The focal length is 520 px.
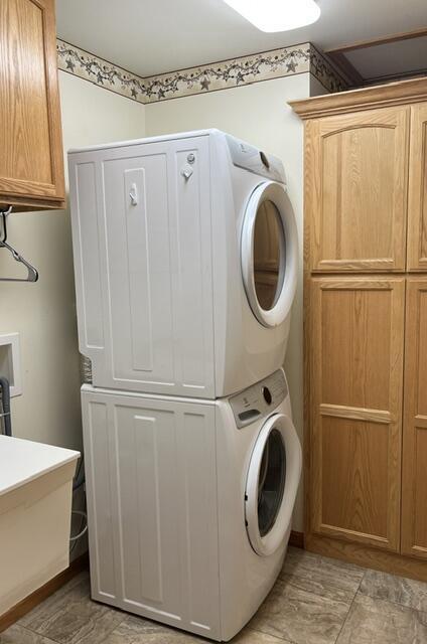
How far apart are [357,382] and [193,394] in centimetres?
84

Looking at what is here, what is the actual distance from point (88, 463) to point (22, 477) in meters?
0.80

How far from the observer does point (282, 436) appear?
7.12 feet

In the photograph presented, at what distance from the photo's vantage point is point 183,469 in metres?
1.88

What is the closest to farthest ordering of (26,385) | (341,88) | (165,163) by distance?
(165,163) < (26,385) < (341,88)

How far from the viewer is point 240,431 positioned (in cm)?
182

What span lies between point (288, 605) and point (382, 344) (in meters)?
1.14

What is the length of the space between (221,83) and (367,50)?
69 centimetres

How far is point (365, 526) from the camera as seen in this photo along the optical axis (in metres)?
2.34

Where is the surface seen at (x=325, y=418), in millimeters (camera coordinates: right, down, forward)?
(510, 437, 2377)

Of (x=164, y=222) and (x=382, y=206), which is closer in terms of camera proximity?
(x=164, y=222)

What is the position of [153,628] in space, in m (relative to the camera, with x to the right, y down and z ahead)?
(-0.23, 1.18, 2.01)

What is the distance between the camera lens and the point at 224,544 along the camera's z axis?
5.99 feet

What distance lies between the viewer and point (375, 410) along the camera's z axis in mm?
2268

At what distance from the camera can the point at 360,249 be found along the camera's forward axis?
2215 millimetres

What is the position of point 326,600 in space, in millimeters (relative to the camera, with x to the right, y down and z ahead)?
(467, 1148, 2156)

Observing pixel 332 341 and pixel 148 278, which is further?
pixel 332 341

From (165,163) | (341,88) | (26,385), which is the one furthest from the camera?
(341,88)

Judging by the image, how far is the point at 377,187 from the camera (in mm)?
2158

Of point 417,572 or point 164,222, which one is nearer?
point 164,222

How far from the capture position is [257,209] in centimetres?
181

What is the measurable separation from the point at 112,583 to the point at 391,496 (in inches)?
48.2

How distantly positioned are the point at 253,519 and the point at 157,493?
366 mm
